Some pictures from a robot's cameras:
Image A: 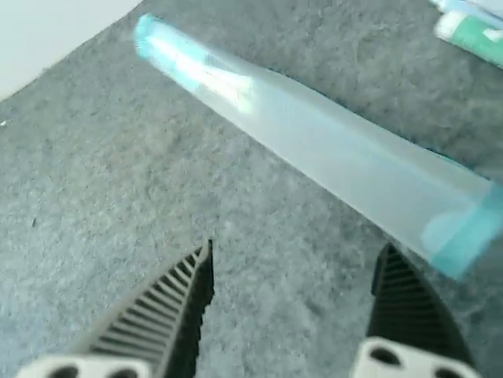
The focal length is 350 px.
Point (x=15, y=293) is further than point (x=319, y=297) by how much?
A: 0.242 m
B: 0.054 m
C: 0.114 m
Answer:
C
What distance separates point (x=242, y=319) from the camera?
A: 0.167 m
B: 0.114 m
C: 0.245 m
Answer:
C
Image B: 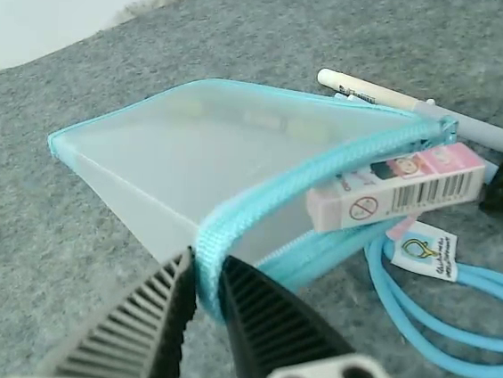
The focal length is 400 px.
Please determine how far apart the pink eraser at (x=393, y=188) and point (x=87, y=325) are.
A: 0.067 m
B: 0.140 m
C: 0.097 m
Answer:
C
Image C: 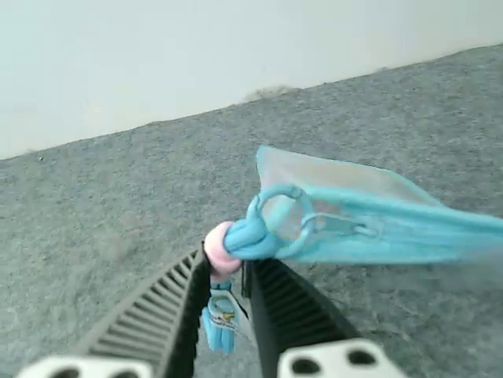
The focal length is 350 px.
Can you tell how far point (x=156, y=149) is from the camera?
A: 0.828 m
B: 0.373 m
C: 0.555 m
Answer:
B
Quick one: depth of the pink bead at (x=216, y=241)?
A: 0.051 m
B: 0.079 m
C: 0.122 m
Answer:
C
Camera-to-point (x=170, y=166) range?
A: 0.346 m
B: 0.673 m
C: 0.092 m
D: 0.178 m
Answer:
A
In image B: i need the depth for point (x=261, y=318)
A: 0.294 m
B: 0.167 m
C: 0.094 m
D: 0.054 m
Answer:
C
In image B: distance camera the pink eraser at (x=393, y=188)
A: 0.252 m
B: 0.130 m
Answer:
B
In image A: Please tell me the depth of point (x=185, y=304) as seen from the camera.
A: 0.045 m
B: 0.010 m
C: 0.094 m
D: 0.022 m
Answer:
C
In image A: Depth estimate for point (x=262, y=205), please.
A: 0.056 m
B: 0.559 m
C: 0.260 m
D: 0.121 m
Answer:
C
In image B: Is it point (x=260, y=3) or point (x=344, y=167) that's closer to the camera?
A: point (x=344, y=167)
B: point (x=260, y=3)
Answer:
A
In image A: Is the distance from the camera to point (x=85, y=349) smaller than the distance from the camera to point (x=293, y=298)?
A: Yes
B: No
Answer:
A
